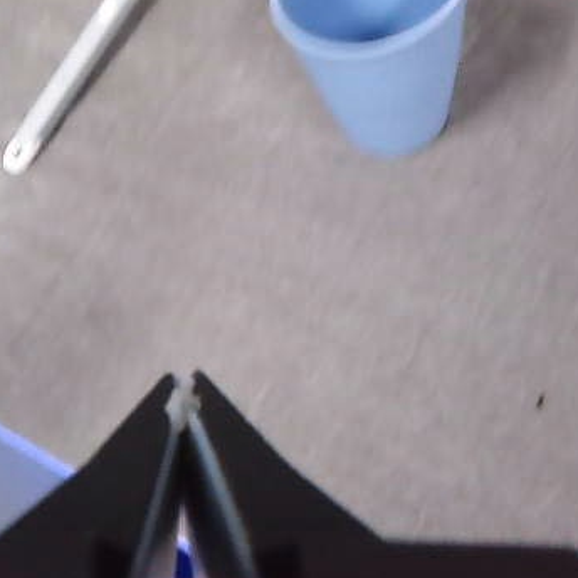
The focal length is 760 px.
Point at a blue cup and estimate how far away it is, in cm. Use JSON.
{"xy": [367, 0], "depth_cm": 37.8}
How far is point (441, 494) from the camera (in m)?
0.327
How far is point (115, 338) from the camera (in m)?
0.412
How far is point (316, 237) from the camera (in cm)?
39.6
